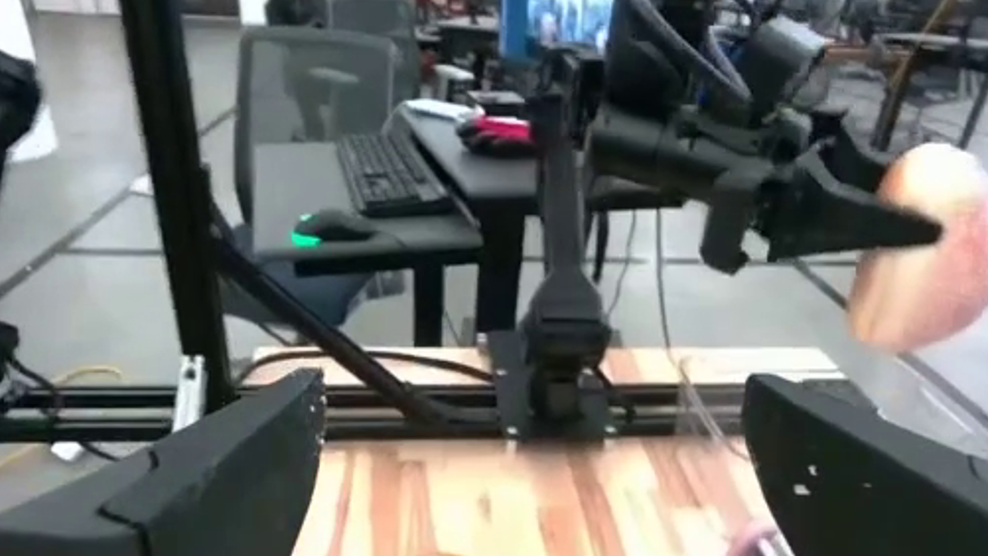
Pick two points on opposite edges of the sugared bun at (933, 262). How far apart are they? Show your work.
Real size ≈ 11.1 cm
Opposite edges: (910, 350), (963, 150)
Size in pixels = √((963 − 910)² + (350 − 150)²) = 207 px
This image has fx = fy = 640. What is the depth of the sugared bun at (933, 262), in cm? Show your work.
Distance = focal length × real size ÷ size in pixels = 640 × 11.1 ÷ 207 = 34.3 cm
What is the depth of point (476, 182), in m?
1.06
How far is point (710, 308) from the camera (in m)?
2.87
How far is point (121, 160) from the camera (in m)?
4.18
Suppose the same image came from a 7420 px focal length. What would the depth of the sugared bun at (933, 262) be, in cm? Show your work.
Distance = focal length × real size ÷ size in pixels = 7420 × 11.1 ÷ 207 = 397.9 cm
